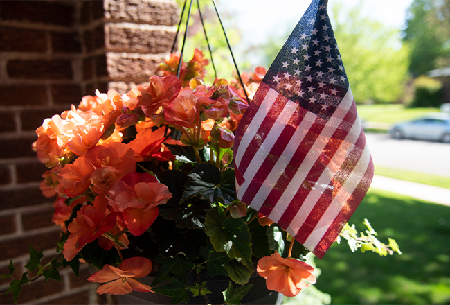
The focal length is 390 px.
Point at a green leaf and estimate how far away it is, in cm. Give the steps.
Position in the image: (229, 236)
Edges: (208, 212), (252, 267)
Span in pixels = √((252 − 208)² + (267 − 212)²) = 70 px
Real span ≈ 9.3 cm
Depth = focal length × real span / span in pixels = 390 × 9.3 / 70 = 51.8 cm
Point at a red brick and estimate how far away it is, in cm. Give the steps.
Position in the image: (39, 69)
Edges: (6, 68), (71, 70)
Span in pixels = √((71 − 6)² + (70 − 68)²) = 65 px
Real span ≈ 17.0 cm
Depth = focal length × real span / span in pixels = 390 × 17.0 / 65 = 102.0 cm
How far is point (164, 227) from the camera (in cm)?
55.8
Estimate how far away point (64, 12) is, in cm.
105.6
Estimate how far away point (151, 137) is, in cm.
59.2
